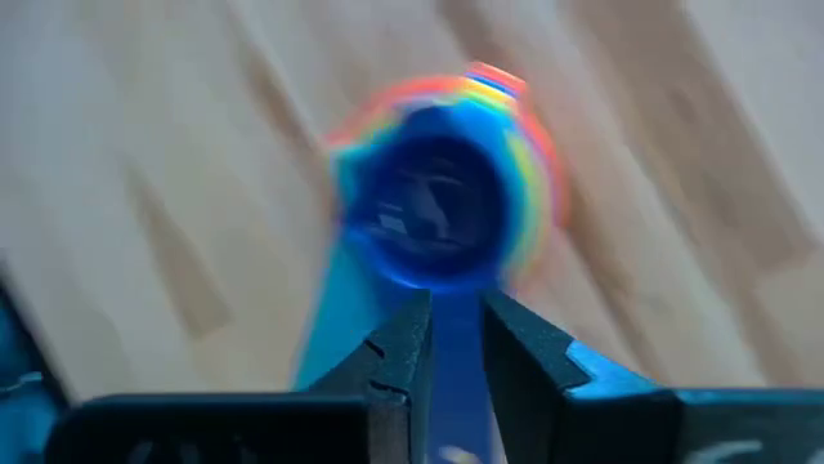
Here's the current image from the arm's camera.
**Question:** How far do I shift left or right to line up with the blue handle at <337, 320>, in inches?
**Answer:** Left by 1.6 inches

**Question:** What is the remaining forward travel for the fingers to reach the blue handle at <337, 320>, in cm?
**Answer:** 3.4 centimetres

